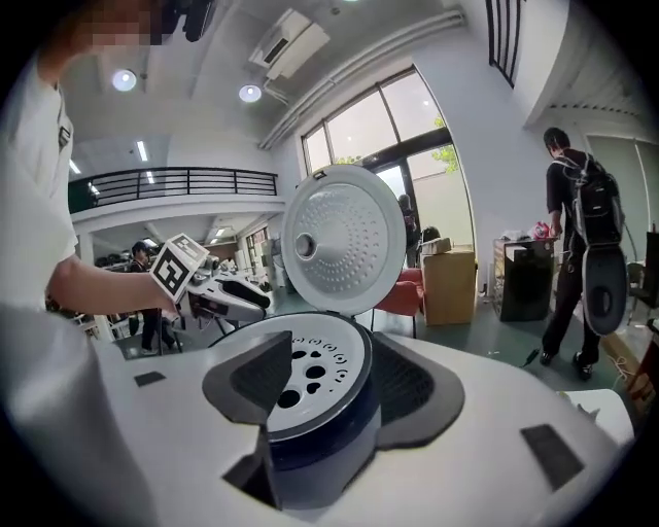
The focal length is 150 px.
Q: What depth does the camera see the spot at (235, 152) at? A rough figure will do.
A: ~3.6 m
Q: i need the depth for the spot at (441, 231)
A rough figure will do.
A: ~2.3 m
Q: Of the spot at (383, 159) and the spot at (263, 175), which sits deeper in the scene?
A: The spot at (263, 175)
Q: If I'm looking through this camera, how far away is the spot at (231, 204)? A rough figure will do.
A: ~3.4 m
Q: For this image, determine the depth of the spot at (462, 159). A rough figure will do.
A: ~1.6 m
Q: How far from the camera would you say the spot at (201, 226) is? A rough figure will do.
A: ~4.3 m
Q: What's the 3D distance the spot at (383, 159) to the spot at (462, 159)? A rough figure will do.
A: ~1.4 m
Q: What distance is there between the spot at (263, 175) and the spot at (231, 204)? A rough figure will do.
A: ~1.5 m
